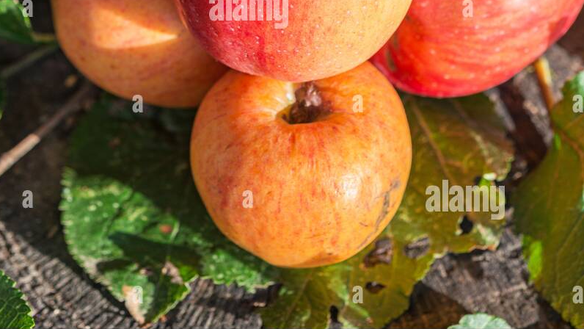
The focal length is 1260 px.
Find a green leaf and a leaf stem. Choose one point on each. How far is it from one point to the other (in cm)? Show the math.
Green leaf: at (413, 228), depth ~ 38.1 cm
Leaf stem: at (4, 166), depth ~ 39.9 cm
Gap in the image plane ~ 12.8 cm
Depth gap = 39.9 - 38.1 = 1.8 cm
Distance = sqrt(gap in the image plane**2 + depth gap**2) = sqrt(12.8**2 + 1.8**2) = 12.9 cm
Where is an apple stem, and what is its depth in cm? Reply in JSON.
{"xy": [544, 82], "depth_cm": 40.3}
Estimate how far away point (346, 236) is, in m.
0.350
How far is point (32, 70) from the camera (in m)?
0.428
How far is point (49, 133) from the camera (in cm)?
41.3
